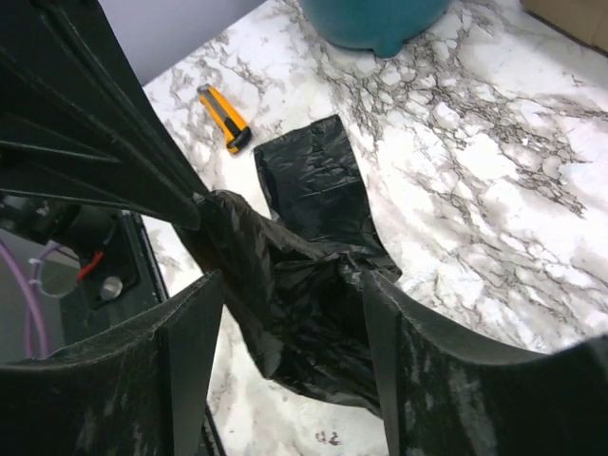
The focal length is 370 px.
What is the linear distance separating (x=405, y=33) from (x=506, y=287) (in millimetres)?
312

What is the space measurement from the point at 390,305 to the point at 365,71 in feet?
1.413

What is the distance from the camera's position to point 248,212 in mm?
154

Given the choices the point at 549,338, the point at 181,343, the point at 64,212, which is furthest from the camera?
the point at 64,212

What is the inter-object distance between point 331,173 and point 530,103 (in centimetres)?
21.8

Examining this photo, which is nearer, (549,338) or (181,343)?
(181,343)

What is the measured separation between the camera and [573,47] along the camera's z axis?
39.1 centimetres

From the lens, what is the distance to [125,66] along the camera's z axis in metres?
0.120

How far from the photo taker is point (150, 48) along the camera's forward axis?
61.6 centimetres

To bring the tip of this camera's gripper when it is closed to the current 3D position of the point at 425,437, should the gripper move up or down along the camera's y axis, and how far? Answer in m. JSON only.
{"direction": "down", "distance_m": 0.020}

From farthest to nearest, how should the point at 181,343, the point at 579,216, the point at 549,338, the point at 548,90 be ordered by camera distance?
the point at 548,90 > the point at 579,216 > the point at 549,338 > the point at 181,343

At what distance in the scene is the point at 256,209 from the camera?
43.2 cm

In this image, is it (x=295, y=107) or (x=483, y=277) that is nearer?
(x=483, y=277)

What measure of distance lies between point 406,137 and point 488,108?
90 millimetres

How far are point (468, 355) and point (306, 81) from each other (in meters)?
0.484

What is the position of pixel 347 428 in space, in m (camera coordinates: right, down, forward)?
(0.033, 0.165, 0.308)

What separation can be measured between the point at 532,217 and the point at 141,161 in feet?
1.090

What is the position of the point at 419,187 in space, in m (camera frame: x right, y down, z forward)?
(0.114, -0.044, 0.379)

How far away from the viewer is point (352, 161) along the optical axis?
41.6 cm

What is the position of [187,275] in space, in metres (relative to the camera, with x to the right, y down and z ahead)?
(-0.136, 0.051, 0.423)

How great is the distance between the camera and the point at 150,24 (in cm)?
58.9

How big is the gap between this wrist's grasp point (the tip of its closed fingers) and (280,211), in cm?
26.9

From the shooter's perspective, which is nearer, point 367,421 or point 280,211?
point 367,421

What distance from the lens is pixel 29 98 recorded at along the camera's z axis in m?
0.111

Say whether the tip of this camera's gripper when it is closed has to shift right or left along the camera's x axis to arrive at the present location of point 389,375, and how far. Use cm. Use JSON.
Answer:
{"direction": "right", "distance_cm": 2.7}

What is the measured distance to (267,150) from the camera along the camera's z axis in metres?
0.462

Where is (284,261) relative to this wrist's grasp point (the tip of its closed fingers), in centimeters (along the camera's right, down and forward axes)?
(-0.4, -0.5, 2.1)
